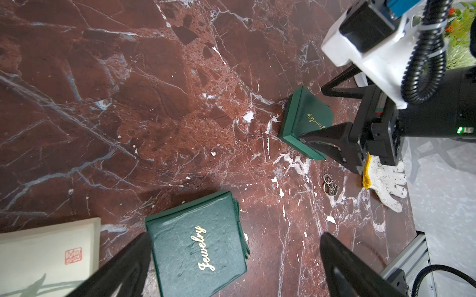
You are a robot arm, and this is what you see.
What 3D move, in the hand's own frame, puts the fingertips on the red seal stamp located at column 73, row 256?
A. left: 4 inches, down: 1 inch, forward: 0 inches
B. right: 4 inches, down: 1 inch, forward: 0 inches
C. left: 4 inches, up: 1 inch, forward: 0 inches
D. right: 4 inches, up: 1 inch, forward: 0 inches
A.
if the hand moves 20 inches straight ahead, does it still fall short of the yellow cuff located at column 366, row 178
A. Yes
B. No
B.
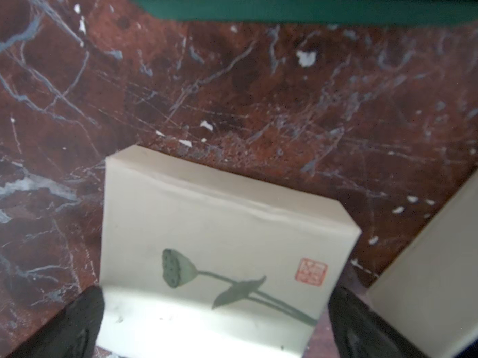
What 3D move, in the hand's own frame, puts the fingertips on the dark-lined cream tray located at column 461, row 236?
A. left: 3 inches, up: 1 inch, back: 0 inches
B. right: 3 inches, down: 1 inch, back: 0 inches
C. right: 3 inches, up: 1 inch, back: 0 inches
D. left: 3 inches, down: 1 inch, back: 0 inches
C.
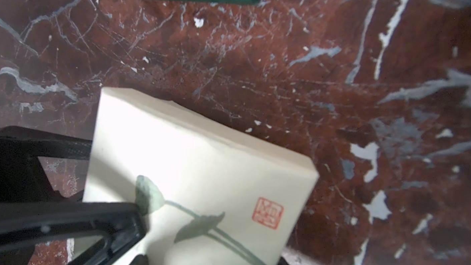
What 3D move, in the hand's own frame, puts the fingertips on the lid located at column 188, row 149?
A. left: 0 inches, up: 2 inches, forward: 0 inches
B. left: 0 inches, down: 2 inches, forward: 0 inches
A.
